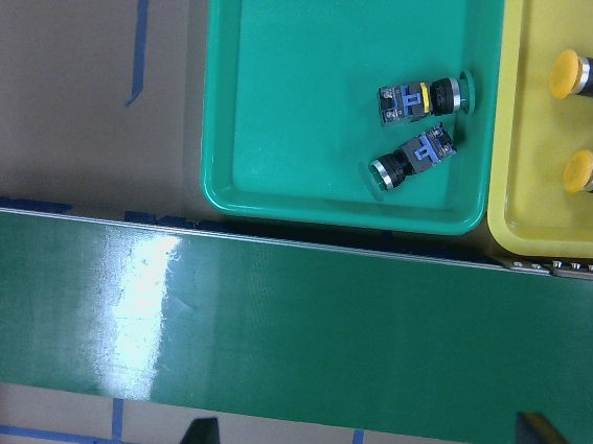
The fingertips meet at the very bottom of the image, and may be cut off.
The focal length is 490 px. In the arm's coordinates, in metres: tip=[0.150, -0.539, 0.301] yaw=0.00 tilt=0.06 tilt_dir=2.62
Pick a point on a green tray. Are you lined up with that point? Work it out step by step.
Green tray: pixel (295, 135)
Spot straight below the gripper: (358, 297)
Error right in the picture ≈ -0.054 m
Error up in the picture ≈ 0.140 m
Picture right, in the arm's axes = (cos(yaw), sin(yaw)) = (cos(0.00), sin(0.00)) = (1.000, 0.000)
Picture up, in the arm's axes = (-sin(yaw), cos(yaw)) = (0.000, 1.000)
Move = error right × picture right + error up × picture up = -0.054 × (1.000, 0.000) + 0.140 × (0.000, 1.000) = (-0.054, 0.140) m
New position = tip + move = (0.150, -0.539) + (-0.054, 0.140) = (0.096, -0.399) m
Distance to move = √((-0.054)² + 0.140²) = 0.150 m
Lined up (within 0.02 m)? 0.150 ≥ 0.02, so no
